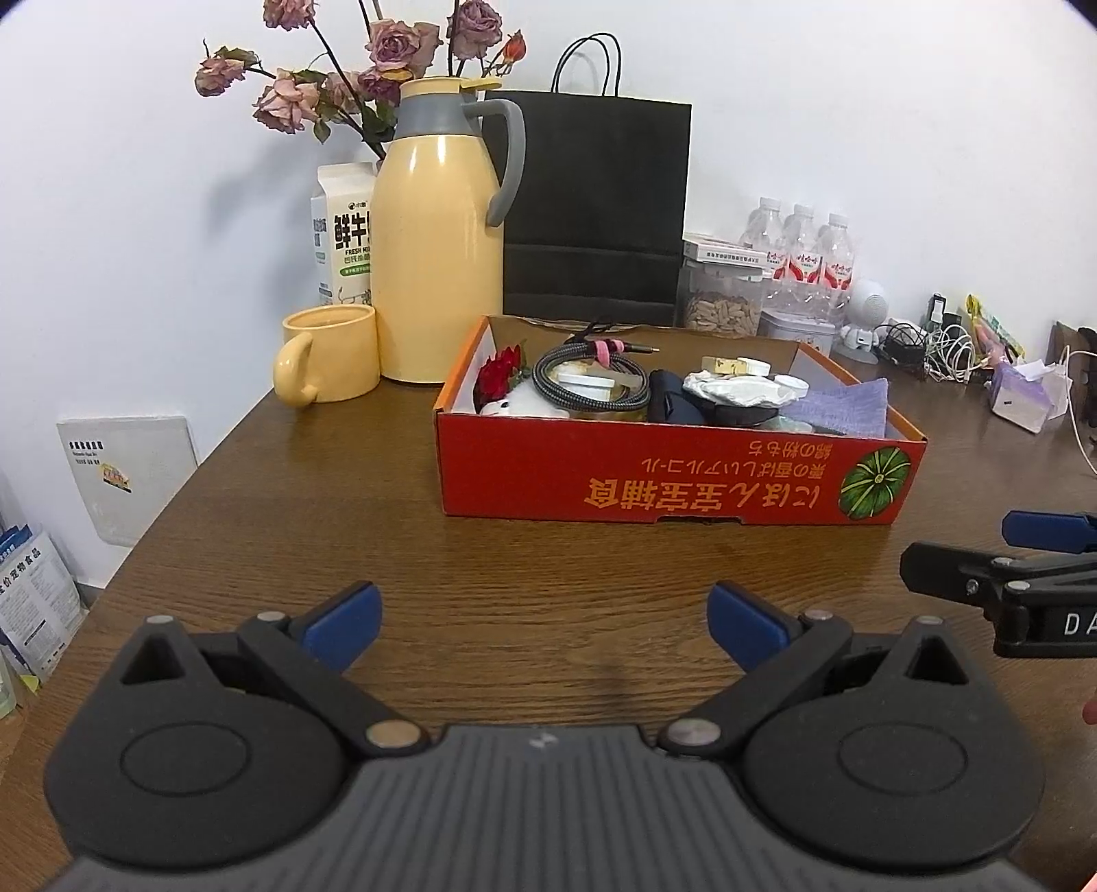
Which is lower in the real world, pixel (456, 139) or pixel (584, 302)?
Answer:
pixel (584, 302)
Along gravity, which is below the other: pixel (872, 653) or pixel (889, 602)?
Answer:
pixel (889, 602)
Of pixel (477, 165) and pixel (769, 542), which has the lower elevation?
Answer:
pixel (769, 542)
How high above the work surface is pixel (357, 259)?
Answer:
12.1 cm
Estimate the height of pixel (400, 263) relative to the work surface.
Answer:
12.5 cm
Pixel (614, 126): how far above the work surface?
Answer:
28.5 cm
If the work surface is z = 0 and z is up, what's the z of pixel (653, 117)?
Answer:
30.1 cm
